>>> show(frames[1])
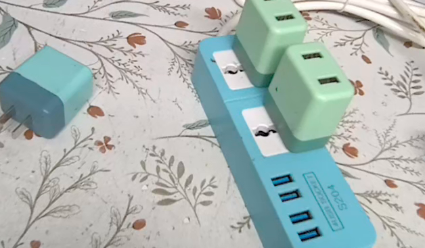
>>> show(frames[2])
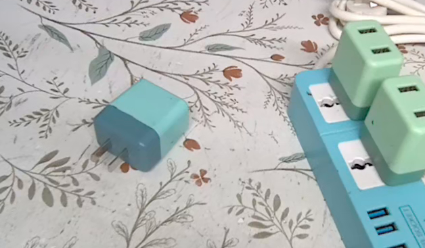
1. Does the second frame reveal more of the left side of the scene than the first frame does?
Yes
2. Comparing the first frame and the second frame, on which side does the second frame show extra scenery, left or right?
Left
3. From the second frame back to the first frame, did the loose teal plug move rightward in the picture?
No
